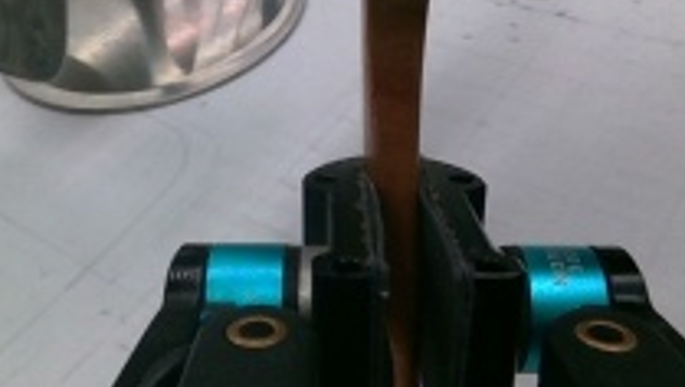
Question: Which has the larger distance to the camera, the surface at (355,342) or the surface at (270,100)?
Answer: The surface at (270,100)

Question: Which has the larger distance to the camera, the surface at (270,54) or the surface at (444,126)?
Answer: The surface at (270,54)

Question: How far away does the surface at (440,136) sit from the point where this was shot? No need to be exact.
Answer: About 26 centimeters

